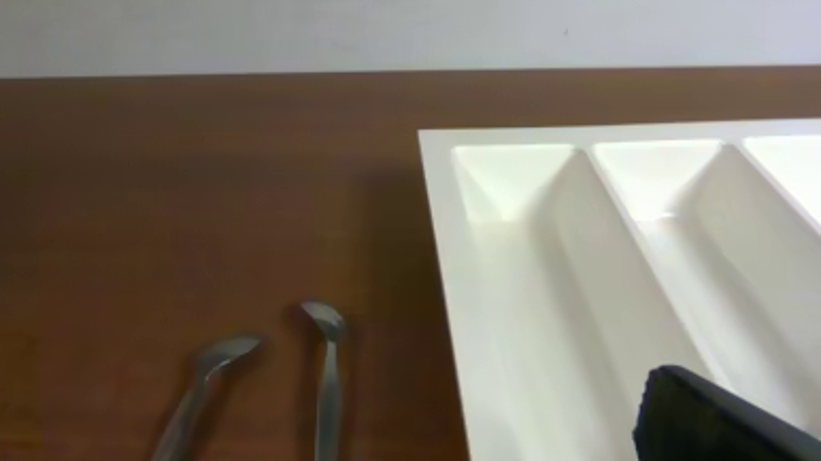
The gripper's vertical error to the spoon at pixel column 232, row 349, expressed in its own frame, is 6.2 in down.
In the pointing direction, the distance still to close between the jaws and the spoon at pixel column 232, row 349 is 7.6 in.
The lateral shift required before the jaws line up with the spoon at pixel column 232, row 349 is 1.6 in left.
